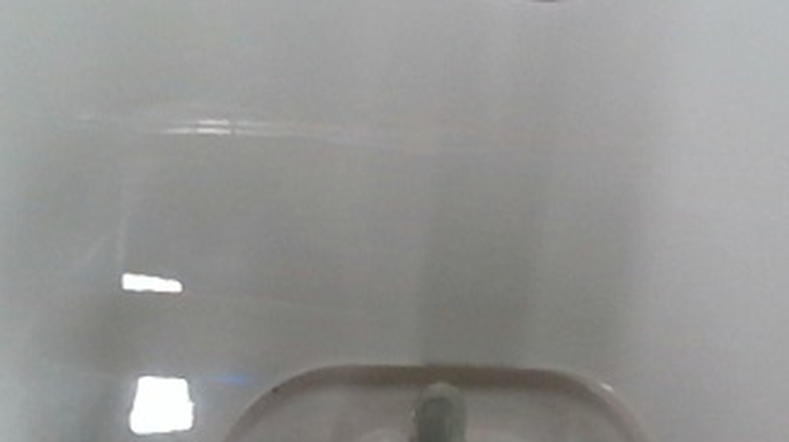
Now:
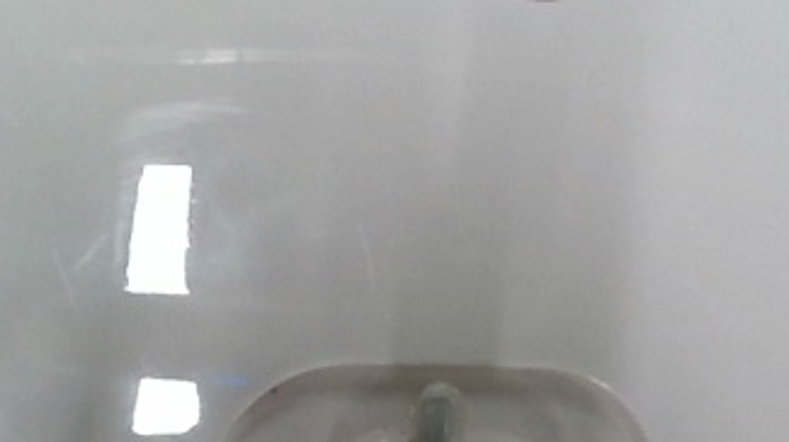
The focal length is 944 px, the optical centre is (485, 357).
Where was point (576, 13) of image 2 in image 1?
moved
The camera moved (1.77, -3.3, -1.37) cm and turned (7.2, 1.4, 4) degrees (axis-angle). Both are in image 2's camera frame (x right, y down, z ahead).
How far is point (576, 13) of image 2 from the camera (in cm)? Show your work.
In image 1: it moved, so can't triangulate
Depth: about 17.7 cm
